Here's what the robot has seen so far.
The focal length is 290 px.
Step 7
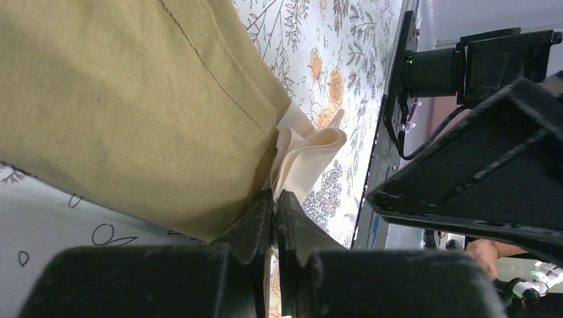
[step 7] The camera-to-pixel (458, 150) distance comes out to 132 millimeters.
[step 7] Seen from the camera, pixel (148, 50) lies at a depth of 95 millimeters.
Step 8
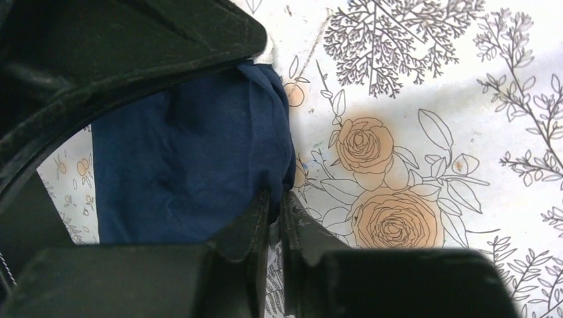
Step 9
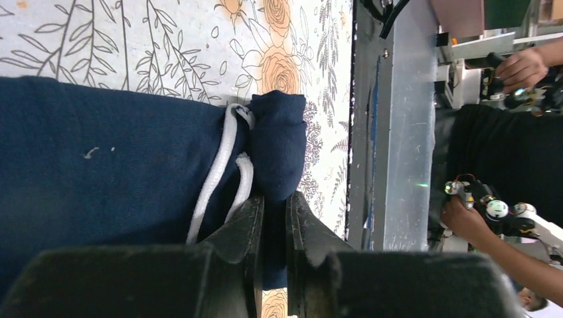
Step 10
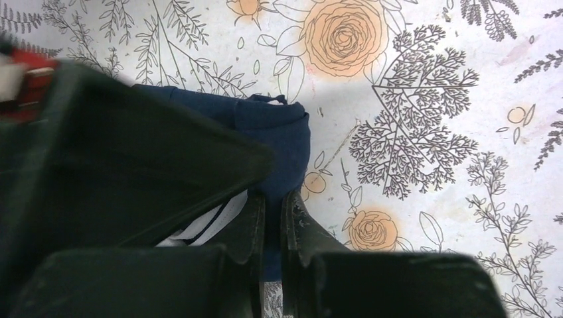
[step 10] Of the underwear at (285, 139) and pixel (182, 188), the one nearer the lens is pixel (182, 188).
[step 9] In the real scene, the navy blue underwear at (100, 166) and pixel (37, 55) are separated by 34 millimeters, point to point.
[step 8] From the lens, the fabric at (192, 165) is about 170 millimeters away.
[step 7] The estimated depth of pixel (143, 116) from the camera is 95 millimeters.
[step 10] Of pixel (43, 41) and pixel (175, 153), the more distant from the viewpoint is pixel (43, 41).
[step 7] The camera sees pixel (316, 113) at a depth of 205 millimeters.
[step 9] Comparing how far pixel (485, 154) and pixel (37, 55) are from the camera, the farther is pixel (485, 154).
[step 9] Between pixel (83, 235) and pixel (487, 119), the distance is 1005 millimeters.
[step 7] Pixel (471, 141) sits 130 millimeters from the camera.
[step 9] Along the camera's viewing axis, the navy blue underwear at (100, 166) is 86 millimeters out.
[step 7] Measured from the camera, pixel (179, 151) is 108 millimeters away.
